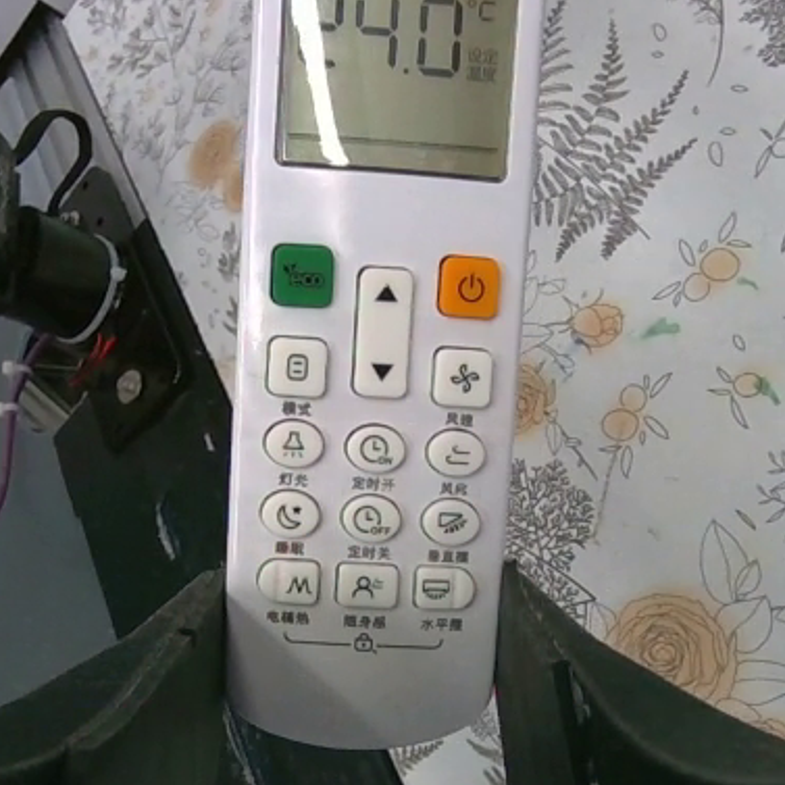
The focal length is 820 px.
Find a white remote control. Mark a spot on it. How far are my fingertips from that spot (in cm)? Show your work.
Where the fingertips would meet: at (365, 589), depth: about 14.9 cm
White remote control: at (388, 173), depth: about 12.6 cm
Ahead = object depth - fingertip depth = 12.6 - 14.9 = -2.3 cm
Right of the fingertips: about 0.4 cm
Down from the fingertips: about -6.7 cm
Total distance = sqrt(ahead^2 + right^2 + down^2) = sqrt((-2.3)^2 + 0.4^2 + (-6.7)^2) = 7.1 cm
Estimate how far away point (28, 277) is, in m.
0.42
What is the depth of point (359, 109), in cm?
12.5
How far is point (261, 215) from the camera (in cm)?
12.7
